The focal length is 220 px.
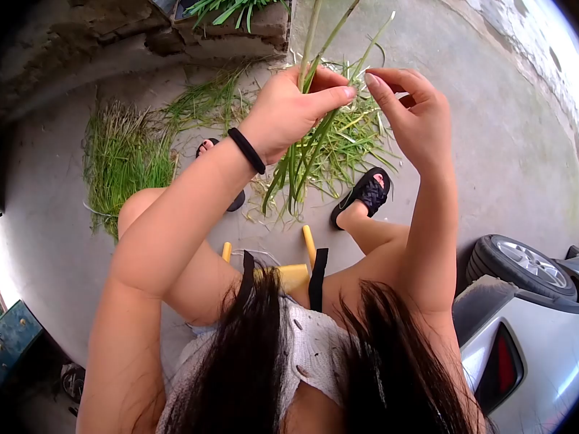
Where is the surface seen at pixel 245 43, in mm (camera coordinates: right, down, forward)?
(-130, -504, 491)

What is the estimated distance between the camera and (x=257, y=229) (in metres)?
0.769

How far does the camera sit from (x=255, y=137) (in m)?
0.169

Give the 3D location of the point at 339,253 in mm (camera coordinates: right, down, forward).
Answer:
(186, 137, 803)

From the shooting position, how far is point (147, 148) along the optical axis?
67.4 centimetres

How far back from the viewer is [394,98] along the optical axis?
6.65 inches

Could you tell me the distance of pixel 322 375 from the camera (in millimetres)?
189

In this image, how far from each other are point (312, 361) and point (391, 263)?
0.191 m

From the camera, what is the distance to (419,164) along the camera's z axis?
180mm

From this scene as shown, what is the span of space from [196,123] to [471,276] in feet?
3.967

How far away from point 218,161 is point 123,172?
0.756m

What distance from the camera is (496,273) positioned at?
0.482 m

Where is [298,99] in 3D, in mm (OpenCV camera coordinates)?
(7, -98, 165)

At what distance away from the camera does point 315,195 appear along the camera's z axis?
2.441 feet

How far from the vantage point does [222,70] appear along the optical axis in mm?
594
